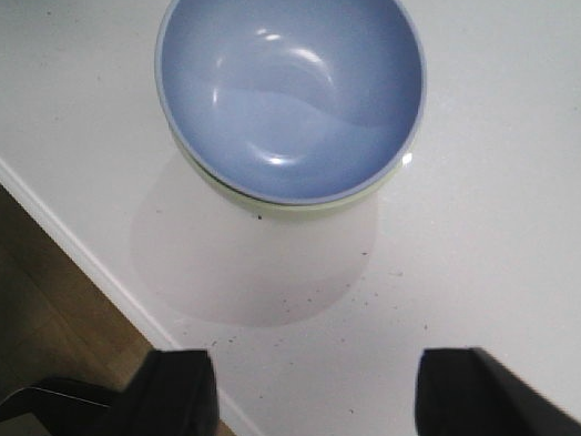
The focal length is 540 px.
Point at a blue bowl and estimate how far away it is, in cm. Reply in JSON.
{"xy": [291, 89], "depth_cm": 32.9}
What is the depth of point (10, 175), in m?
0.33
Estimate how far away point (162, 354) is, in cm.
10.6
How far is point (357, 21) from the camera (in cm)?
30.6
